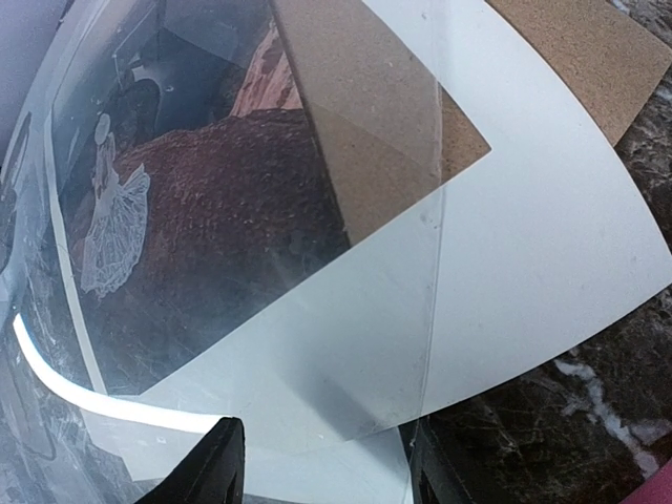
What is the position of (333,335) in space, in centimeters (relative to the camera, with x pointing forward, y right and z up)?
(10.6, 0.2, -2.5)

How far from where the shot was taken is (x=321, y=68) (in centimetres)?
10.4

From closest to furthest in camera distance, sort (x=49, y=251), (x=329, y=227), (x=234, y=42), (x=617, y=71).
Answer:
(x=617, y=71), (x=329, y=227), (x=234, y=42), (x=49, y=251)

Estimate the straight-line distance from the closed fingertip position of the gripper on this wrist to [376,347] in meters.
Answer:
0.029

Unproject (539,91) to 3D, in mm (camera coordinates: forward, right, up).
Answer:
(72, 52, 40)

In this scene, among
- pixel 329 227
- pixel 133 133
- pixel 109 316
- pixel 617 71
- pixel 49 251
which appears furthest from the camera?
pixel 49 251

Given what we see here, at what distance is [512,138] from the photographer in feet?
0.252

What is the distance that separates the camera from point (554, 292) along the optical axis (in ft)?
0.243

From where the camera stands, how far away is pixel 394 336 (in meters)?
0.096

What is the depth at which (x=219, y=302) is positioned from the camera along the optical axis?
0.132 m

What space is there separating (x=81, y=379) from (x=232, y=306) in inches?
8.17

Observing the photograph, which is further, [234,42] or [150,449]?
[150,449]

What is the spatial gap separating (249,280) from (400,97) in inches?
3.05

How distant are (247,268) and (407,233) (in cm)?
5.9

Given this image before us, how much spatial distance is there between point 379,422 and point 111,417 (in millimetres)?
204

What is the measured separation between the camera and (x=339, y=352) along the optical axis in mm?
105

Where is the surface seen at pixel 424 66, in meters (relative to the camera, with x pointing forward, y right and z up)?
(0.087, 0.027, 0.051)

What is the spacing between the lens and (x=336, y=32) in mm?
100

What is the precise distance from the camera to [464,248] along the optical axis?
8.5 centimetres

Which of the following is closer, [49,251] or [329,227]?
[329,227]

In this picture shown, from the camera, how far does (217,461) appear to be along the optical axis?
7.3cm

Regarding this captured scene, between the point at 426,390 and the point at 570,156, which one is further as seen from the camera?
the point at 426,390

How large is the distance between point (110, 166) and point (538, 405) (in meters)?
0.231

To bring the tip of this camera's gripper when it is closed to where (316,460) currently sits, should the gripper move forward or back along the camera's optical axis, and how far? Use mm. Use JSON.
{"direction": "forward", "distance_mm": 18}

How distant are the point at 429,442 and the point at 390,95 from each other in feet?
0.308

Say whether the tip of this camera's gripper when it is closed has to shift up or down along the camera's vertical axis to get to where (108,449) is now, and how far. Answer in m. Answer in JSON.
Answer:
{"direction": "down", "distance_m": 0.101}

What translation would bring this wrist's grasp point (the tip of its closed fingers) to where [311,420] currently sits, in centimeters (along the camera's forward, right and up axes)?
(1.8, -0.5, -0.4)
